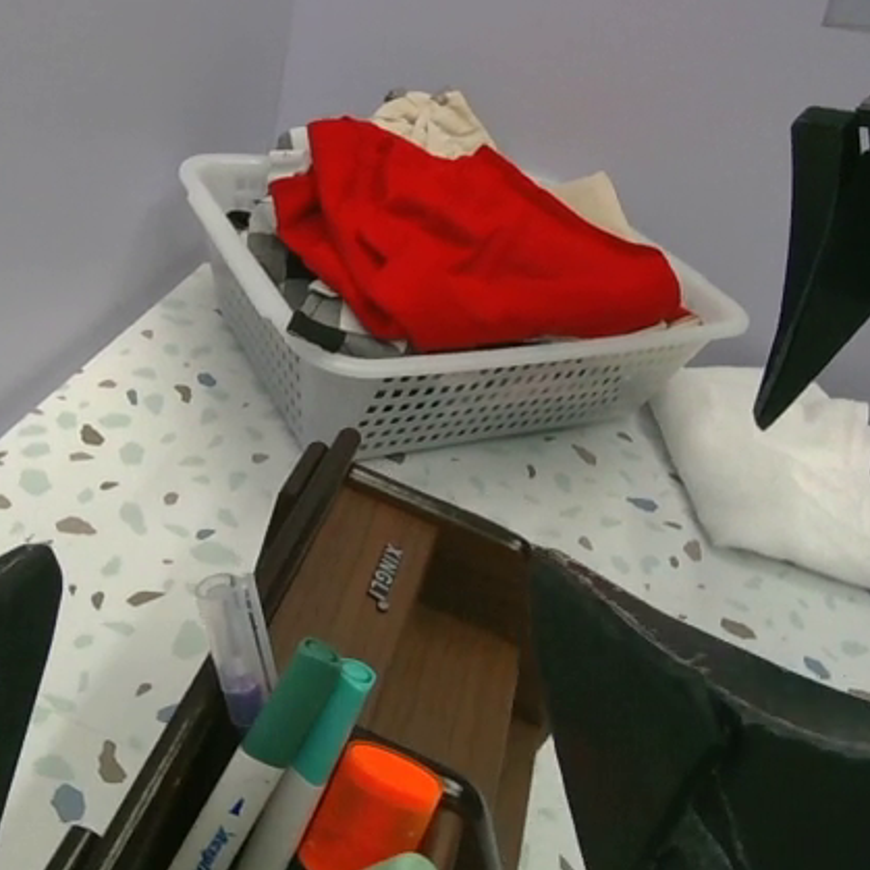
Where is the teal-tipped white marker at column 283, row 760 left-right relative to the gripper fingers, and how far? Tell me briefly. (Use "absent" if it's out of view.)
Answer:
Approximately 0.4cm left.
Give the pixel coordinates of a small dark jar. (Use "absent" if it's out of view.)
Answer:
absent
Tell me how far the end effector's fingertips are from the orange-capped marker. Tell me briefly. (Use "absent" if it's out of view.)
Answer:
8.7cm in a straight line.
